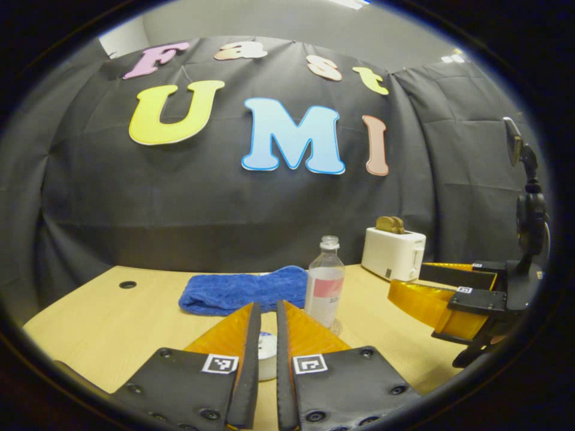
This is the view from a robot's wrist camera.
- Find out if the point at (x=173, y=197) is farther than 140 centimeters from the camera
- No
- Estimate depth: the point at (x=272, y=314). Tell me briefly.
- I'd say 38.3 centimeters.
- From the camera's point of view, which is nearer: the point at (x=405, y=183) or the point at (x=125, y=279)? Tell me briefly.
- The point at (x=125, y=279) is in front.
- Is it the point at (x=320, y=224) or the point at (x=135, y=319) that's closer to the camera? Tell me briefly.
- The point at (x=135, y=319) is closest.
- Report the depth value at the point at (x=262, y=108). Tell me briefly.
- Around 62.5 centimeters.
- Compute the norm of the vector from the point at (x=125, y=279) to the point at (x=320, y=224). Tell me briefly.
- Approximately 73.8 centimeters.
